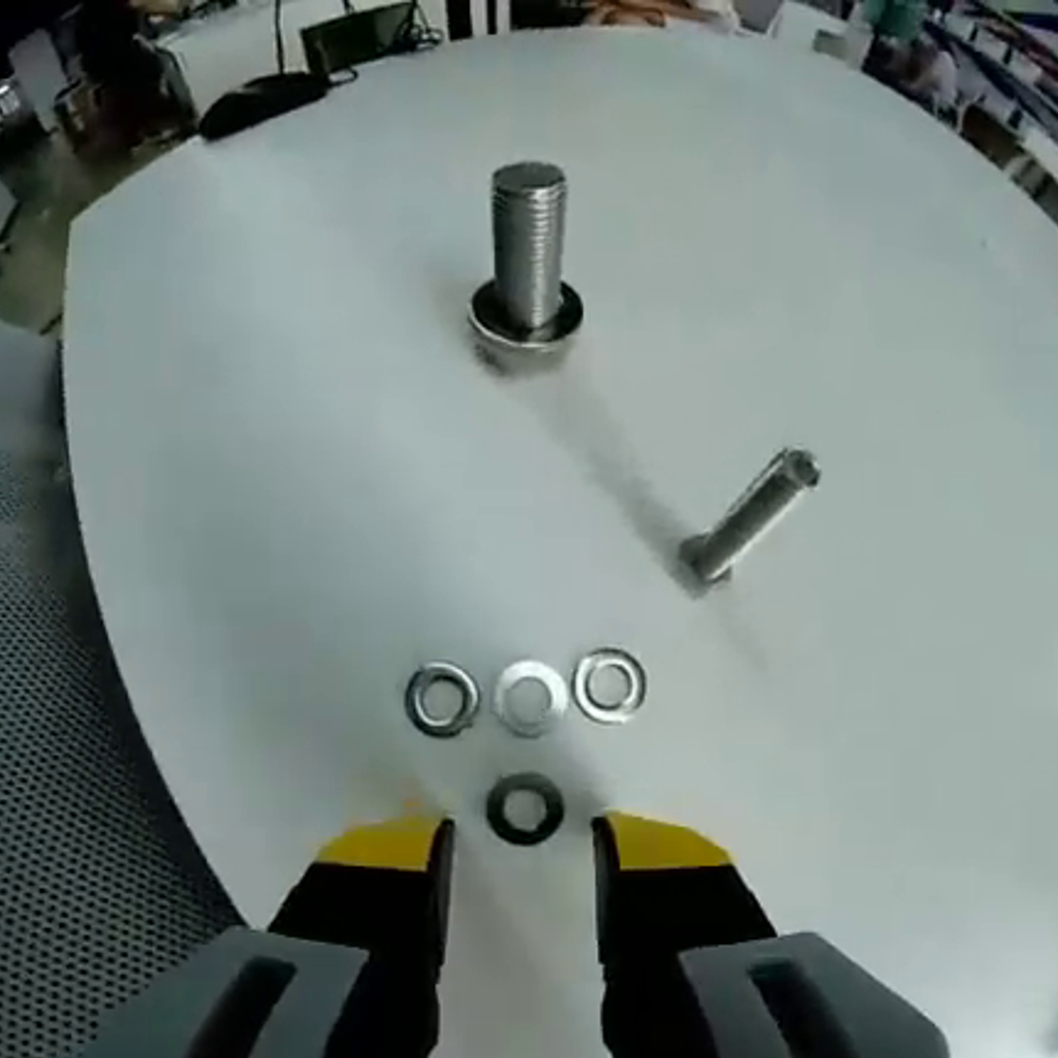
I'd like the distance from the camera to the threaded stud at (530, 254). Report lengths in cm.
Depth: 12 centimetres.
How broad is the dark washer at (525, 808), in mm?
Maybe 20 millimetres.
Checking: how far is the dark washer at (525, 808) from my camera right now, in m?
Close to 0.13 metres.
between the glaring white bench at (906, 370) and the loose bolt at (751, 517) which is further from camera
Looks like the glaring white bench.
